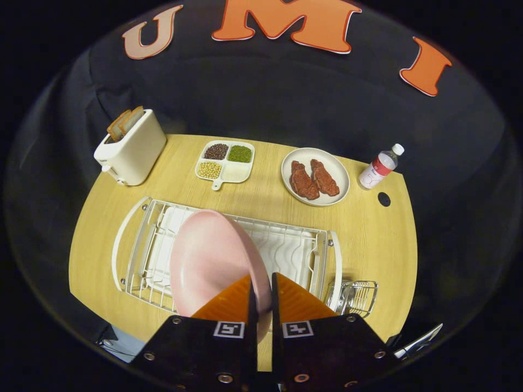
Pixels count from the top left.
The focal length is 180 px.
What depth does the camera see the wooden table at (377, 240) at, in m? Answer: Roughly 0.396 m.
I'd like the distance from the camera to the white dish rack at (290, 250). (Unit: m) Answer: Roughly 0.363 m.
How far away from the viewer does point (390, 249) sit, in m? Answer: Roughly 0.382 m.
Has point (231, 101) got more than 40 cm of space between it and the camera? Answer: Yes.
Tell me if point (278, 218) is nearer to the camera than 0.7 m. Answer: Yes.
